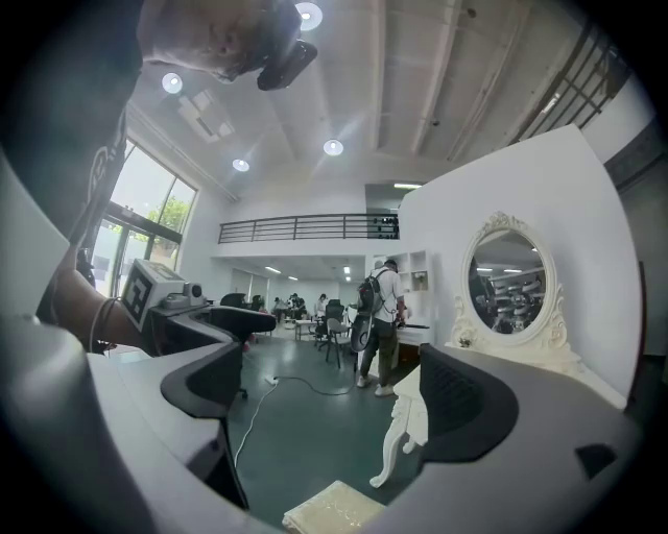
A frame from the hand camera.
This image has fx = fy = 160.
Input: Compare the depth of the surface at (410,238) and the surface at (316,183). Which is farther?
Output: surface at (316,183)
Input: how far behind the surface at (308,361), depth-wise, is the surface at (223,252) (m)? A rough figure will do. Digits only.
Output: 2.1
Input: i need the depth for the surface at (203,214)
[m] A rough figure will do. Digits only.
Output: 4.1
Input: Give me the range from the camera to the surface at (228,201). [m] A rough figure will do. Digits only.
Output: 5.1
